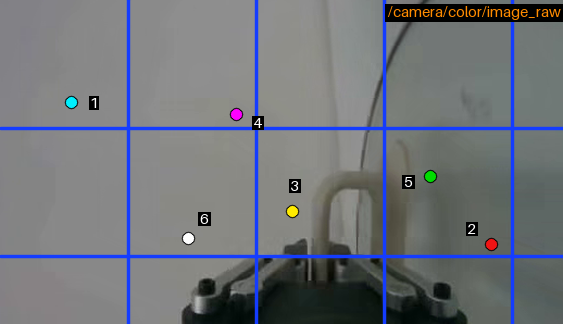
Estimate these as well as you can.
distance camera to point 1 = 42 cm
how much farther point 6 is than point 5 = 20 cm
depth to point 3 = 44 cm
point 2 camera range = 17 cm
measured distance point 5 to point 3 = 23 cm
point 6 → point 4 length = 16 cm
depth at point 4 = 43 cm
